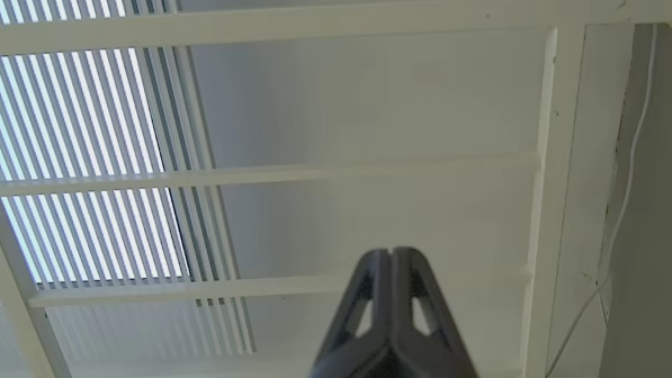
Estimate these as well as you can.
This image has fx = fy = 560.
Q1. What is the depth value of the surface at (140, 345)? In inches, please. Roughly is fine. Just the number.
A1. 43

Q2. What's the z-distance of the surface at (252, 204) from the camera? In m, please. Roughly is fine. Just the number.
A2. 1.01

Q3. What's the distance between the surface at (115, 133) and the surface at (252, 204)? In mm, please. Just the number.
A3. 253

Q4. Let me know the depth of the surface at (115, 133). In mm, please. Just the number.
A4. 919

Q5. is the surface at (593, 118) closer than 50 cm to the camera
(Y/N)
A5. N.

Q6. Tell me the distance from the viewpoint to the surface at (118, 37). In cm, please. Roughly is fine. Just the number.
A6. 71

